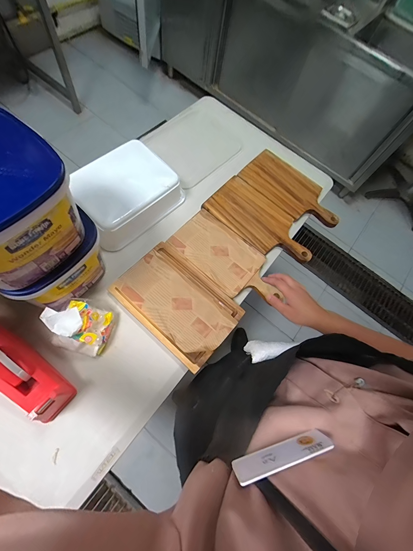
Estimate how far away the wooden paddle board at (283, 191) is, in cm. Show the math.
Edges: (252, 160), (335, 225)
Real size ≈ 34.2 cm
Size in the image = √((335 - 252)² + (225 - 160)²) = 105 px
Focal length ≈ 260 px
Distance from the camera = focal length · real size / size in the image = 260 · 34.2 / 105 = 84.7 cm
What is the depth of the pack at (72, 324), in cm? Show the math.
Edges: (41, 313), (109, 337)
Real size ≈ 15.8 cm
Size in the image = √((109 - 41)² + (337 - 313)²) = 72 px
Distance from the camera = focal length · real size / size in the image = 260 · 15.8 / 72 = 57.1 cm
